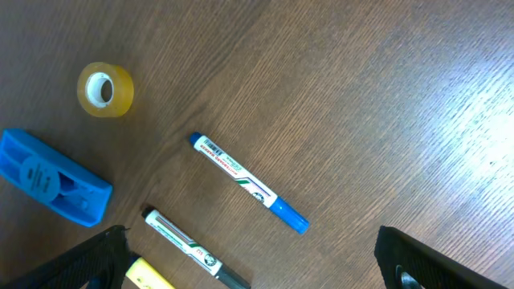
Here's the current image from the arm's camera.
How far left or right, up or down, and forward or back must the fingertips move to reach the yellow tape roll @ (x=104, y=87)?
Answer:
165 mm to the left, 10 mm up, 210 mm forward
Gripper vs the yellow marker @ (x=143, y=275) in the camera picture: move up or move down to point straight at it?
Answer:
Down
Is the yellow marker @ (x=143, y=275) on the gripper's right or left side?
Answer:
Left
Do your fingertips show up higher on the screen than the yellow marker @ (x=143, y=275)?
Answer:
Yes
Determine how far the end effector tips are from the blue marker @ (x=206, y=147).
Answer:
About 165 mm
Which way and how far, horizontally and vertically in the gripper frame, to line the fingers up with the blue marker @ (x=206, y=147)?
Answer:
48 mm to the left, 36 mm down
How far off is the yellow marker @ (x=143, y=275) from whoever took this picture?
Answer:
About 287 mm
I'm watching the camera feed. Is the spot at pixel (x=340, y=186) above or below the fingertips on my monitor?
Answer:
Above
